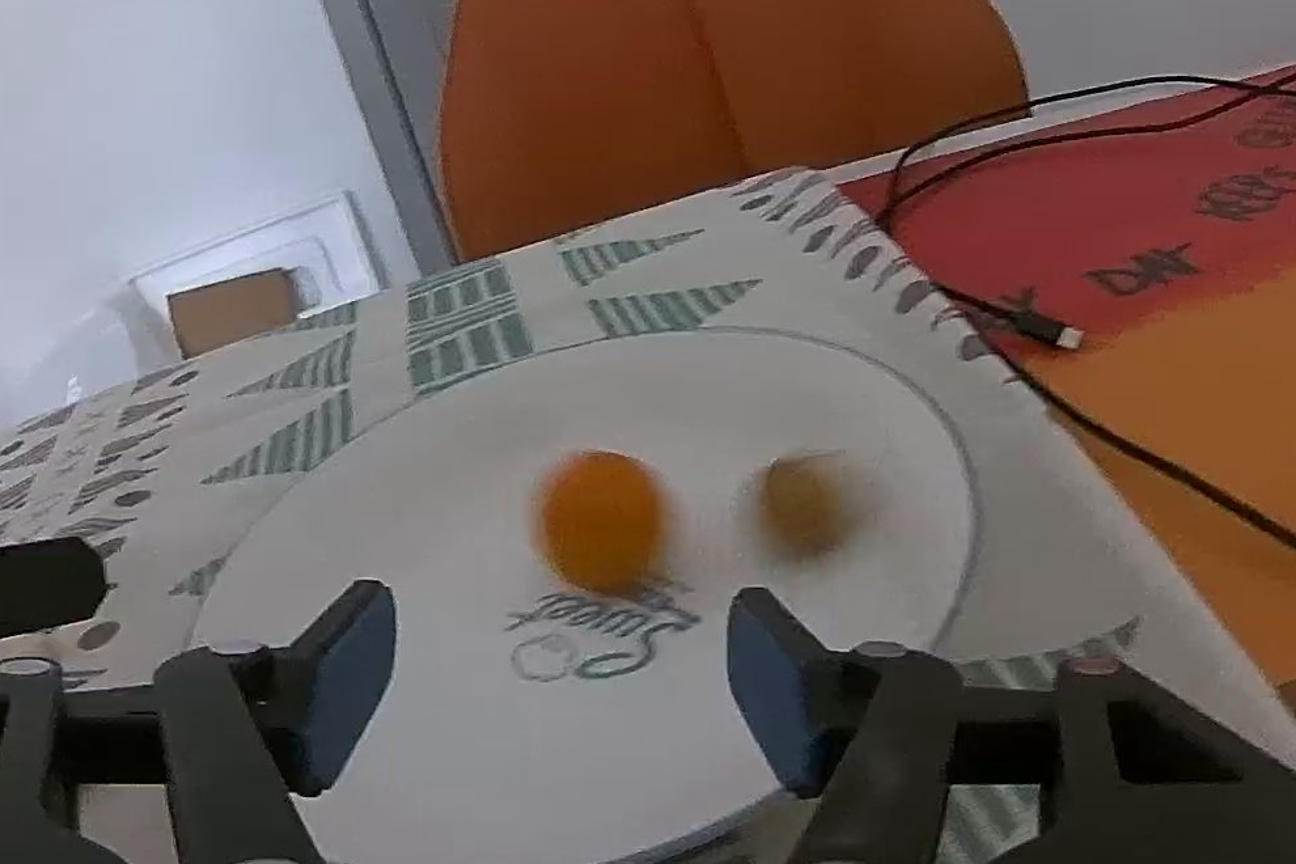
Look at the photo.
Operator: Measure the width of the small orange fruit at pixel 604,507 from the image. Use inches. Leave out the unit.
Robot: 1.3
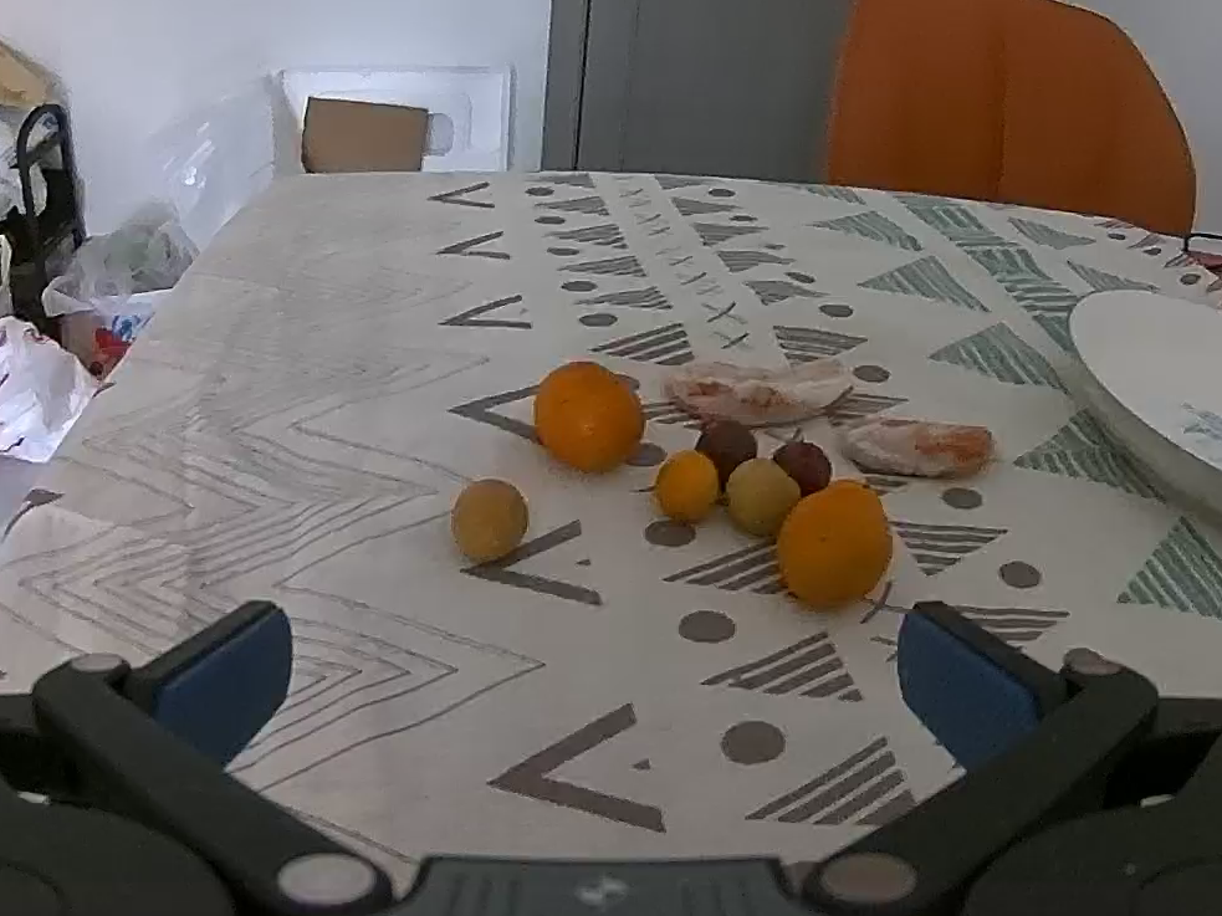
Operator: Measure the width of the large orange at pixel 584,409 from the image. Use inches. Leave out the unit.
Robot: 1.7
